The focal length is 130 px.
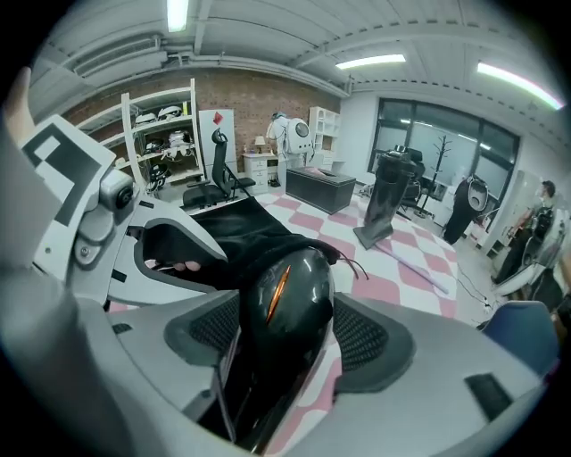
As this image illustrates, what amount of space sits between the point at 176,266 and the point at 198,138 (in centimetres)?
236.1

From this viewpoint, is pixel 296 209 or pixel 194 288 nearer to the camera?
pixel 194 288

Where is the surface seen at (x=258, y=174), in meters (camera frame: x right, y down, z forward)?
(-0.513, -1.036, 2.555)

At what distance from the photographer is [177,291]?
0.084 meters

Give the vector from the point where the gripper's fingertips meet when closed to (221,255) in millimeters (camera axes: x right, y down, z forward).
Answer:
(-63, -21, 35)

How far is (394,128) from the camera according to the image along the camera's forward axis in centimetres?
235.1

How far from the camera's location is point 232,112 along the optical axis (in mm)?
1679

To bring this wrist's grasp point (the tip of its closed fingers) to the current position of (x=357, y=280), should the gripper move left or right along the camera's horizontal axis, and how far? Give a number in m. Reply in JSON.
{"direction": "right", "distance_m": 0.128}

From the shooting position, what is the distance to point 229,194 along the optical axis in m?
1.636

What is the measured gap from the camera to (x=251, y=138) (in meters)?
2.587

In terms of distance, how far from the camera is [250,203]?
1.288 feet

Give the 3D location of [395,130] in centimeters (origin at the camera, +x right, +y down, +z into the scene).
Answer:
(277.5, -238.9, 235.4)

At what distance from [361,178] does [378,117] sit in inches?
70.20

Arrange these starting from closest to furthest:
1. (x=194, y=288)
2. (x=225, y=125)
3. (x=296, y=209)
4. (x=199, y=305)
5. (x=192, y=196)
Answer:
1. (x=199, y=305)
2. (x=194, y=288)
3. (x=296, y=209)
4. (x=192, y=196)
5. (x=225, y=125)

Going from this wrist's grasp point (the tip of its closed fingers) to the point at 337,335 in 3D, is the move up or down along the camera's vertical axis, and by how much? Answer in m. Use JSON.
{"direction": "down", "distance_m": 0.020}

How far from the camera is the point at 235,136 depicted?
2.399 m

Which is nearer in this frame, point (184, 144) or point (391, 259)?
point (391, 259)

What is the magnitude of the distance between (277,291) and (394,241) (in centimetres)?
34.1

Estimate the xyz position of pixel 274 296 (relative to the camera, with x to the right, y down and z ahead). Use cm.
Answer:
(-0.7, 5.0, 9.0)

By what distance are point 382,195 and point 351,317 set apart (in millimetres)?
306

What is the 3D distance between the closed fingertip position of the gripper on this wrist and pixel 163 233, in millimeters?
123

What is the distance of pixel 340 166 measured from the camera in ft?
12.388

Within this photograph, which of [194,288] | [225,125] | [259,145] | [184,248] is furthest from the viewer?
[259,145]

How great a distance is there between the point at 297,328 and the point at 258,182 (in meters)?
2.788

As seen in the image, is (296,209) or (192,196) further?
(192,196)

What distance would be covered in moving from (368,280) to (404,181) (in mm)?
217

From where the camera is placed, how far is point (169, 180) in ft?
5.456
